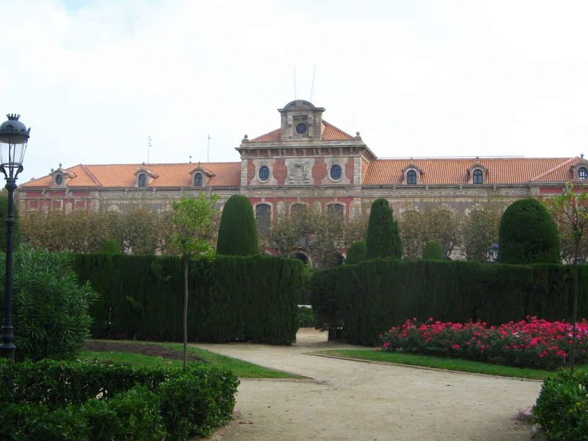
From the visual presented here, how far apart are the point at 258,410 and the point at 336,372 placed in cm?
480

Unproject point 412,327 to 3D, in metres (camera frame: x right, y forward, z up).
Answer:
(3.09, 18.98, -2.79)

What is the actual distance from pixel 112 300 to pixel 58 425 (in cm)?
1467

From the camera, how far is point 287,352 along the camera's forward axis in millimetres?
19500

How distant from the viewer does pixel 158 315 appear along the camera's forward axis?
21531 millimetres

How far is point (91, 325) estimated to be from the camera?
20.8 meters

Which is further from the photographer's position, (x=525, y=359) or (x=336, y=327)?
(x=336, y=327)

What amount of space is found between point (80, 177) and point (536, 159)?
3656 centimetres

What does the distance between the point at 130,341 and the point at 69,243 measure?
90.1ft

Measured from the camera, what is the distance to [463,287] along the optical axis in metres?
20.8

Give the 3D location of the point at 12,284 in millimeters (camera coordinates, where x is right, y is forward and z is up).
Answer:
(-4406, 11391, -1002)

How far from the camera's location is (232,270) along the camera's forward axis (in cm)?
2177

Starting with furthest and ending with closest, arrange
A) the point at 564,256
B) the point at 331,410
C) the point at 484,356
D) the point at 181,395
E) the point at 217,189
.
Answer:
1. the point at 217,189
2. the point at 564,256
3. the point at 484,356
4. the point at 331,410
5. the point at 181,395

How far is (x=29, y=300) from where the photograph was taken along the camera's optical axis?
12.3 m

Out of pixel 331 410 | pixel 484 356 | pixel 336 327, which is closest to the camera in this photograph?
pixel 331 410

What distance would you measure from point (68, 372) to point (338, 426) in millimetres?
3564

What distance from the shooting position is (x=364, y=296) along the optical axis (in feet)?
70.6

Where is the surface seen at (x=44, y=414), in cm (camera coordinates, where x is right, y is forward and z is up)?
(-255, 744, -199)

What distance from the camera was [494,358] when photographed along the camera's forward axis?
665 inches

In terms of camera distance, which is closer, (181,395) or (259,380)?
(181,395)

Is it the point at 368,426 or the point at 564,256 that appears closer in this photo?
the point at 368,426

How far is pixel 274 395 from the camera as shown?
12109 millimetres

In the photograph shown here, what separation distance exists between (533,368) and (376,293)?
596cm
